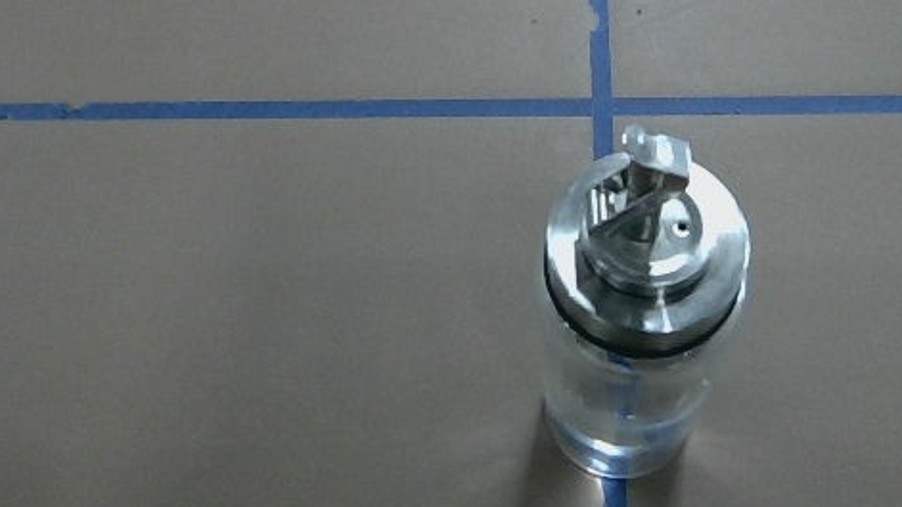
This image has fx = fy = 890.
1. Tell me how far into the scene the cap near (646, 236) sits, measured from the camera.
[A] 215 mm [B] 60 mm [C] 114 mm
[A] 215 mm
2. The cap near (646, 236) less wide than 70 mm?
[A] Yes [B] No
[A] Yes
